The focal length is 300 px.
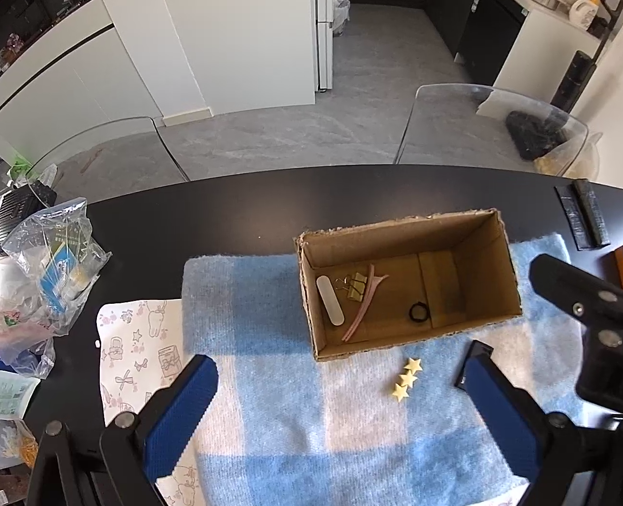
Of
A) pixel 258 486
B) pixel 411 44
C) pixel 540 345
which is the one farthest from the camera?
pixel 411 44

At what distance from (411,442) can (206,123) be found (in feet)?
5.628

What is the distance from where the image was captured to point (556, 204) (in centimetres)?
42.2

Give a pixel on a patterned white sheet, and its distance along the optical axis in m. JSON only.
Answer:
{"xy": [135, 361], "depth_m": 0.380}

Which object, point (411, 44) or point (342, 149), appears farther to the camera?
point (411, 44)

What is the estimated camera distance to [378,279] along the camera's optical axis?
0.354m

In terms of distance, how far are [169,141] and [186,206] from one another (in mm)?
1333

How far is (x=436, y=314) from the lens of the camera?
342mm

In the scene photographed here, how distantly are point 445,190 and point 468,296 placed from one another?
192 millimetres

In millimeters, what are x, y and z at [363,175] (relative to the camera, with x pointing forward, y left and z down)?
(455, -80, -123)

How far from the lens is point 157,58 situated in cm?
108.6

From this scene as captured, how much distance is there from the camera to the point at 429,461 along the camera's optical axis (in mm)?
284

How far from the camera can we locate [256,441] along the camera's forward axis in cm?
31.0

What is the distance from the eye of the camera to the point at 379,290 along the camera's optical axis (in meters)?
0.360

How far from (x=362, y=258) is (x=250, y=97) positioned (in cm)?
142.9

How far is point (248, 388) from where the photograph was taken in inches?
13.08

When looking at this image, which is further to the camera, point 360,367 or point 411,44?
point 411,44

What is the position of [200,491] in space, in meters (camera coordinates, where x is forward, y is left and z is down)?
(0.306, 0.176, 0.343)
